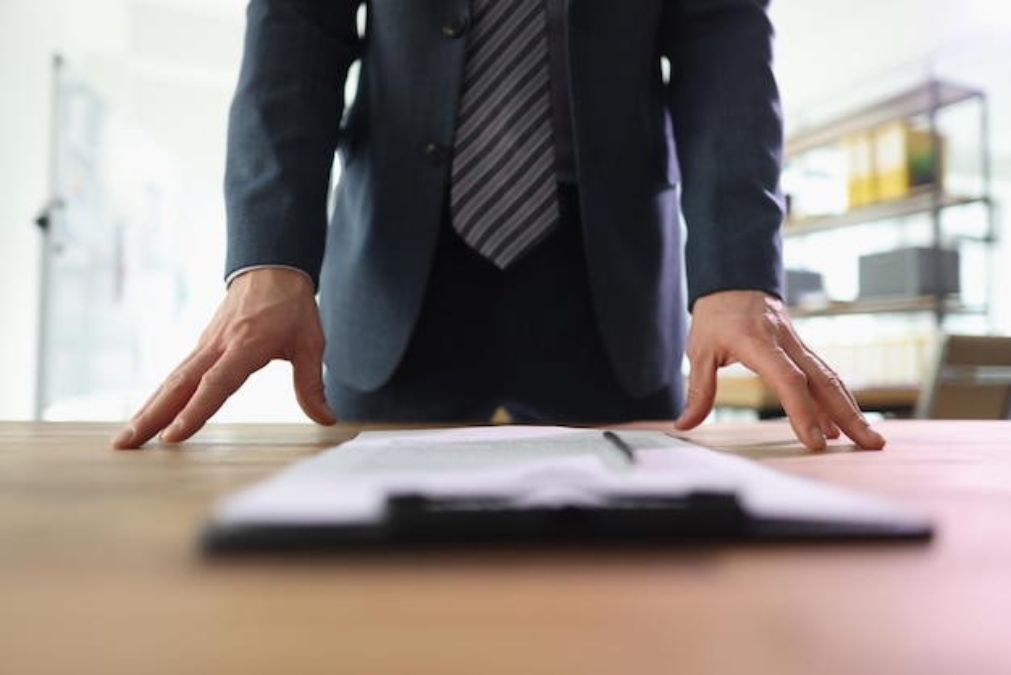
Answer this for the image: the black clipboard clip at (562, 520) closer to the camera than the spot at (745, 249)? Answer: yes
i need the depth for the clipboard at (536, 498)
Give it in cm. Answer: 34.5cm, roughly.
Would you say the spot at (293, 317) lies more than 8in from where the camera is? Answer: yes
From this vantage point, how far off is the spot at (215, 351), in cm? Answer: Roughly 46.7cm.
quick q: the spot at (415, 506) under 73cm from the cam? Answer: yes
